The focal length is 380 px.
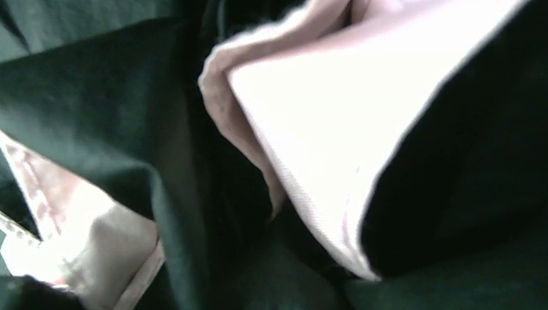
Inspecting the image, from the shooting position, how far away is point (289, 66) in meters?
0.072

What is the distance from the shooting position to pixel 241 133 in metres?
0.082

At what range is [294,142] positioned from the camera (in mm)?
72

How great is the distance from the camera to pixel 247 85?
0.247ft

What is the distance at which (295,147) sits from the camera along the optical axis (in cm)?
7.2
